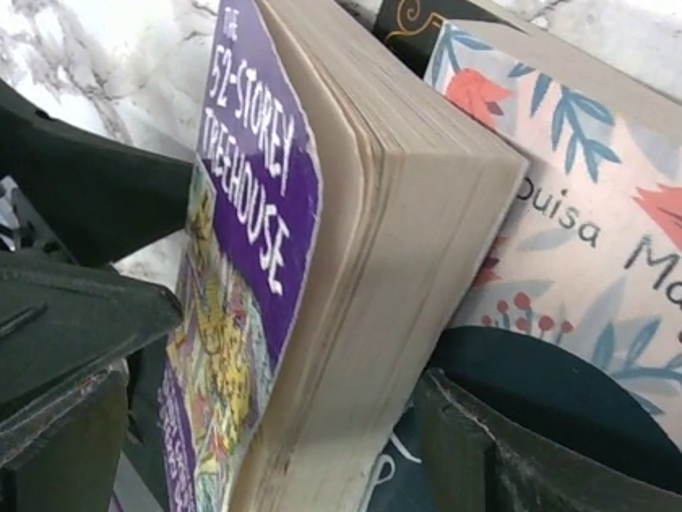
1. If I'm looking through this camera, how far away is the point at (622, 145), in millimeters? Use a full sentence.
The range from the camera to the point at (622, 145) is 108 millimeters.
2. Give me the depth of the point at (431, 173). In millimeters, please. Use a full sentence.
Measured from the camera, the point at (431, 173) is 108 millimeters away.
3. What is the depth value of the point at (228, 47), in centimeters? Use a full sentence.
The point at (228, 47) sits 18.6 centimeters from the camera.
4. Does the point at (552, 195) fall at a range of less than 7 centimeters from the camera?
No.
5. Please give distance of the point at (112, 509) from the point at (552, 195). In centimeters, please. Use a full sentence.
Measured in 3D, the distance from the point at (112, 509) to the point at (552, 195) is 42.5 centimeters.
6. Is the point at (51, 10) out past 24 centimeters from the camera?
Yes.
